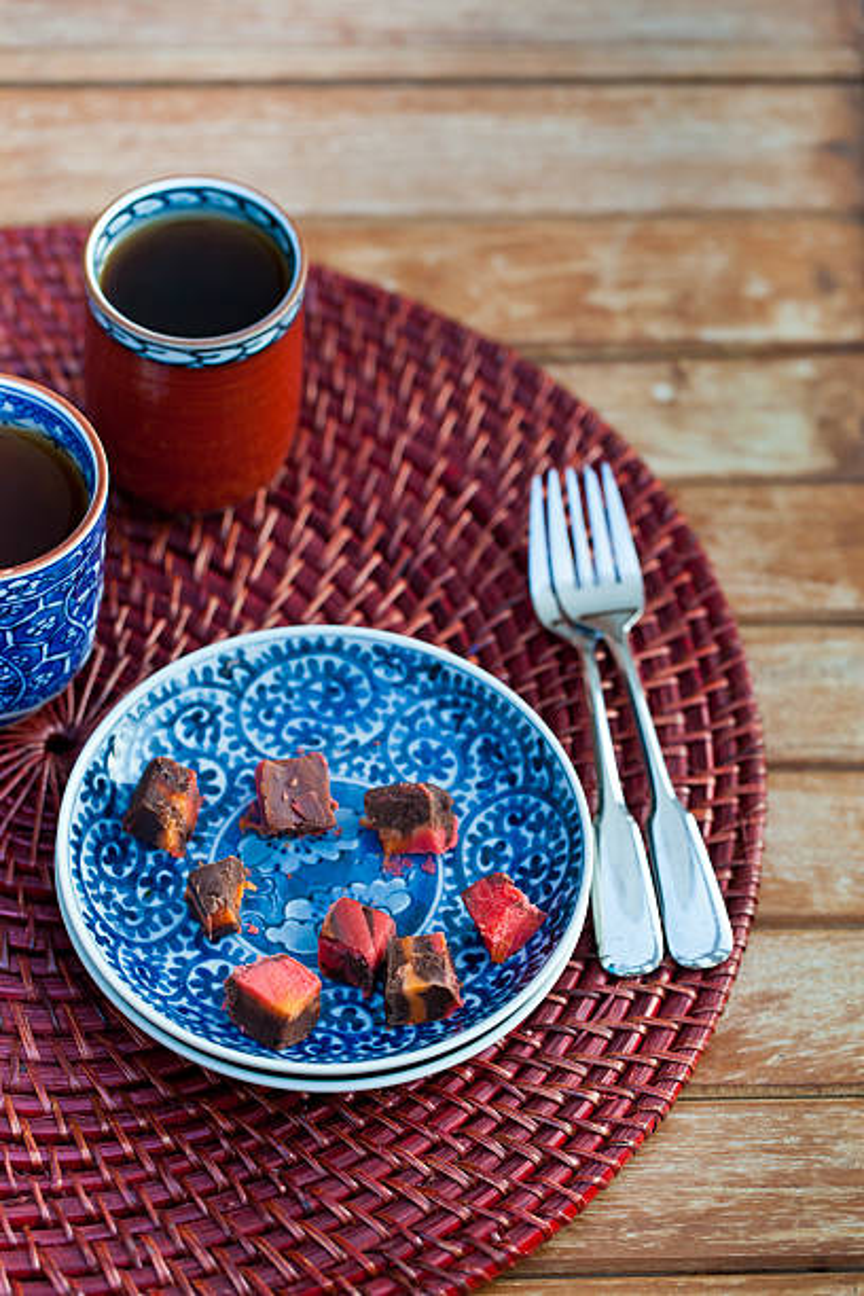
Query: The red fudge piece @ column 274, row 1000 is less than 30 cm from camera, true?
Result: No
Query: From this vantage point, how far off is the blue and orange ceramic mug @ column 191, row 375?
Result: Approx. 68.4 cm
Query: What's the z-distance of the fudge piece @ column 164, row 805 from the camera?
Result: Approx. 65.4 cm
Query: how far away is the silver fork @ column 615, row 617 from the camera in this shot
Result: Approx. 72.1 cm
Query: I need to know which of the surface at column 723, row 515 and the blue and white ceramic plate @ column 303, row 877 is farther from the camera.
Result: The surface at column 723, row 515
